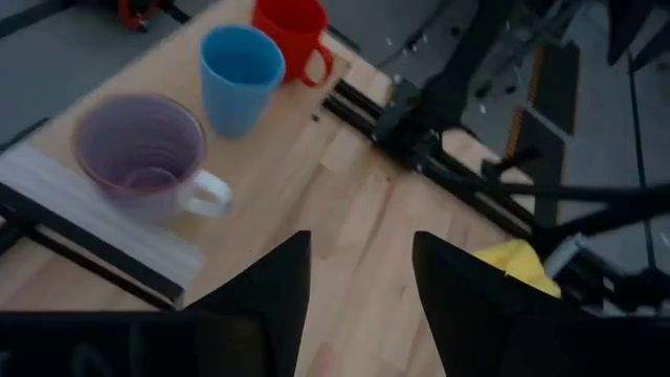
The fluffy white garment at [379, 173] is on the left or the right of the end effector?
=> I'd need a view that shows the fluffy white garment, and this one doesn't.
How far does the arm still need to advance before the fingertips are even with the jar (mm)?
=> I don't see a jar.
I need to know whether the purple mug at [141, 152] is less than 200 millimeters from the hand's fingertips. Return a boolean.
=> False
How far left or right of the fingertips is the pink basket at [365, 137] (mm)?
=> I can't answer that: there isn't a pink basket in the photo.
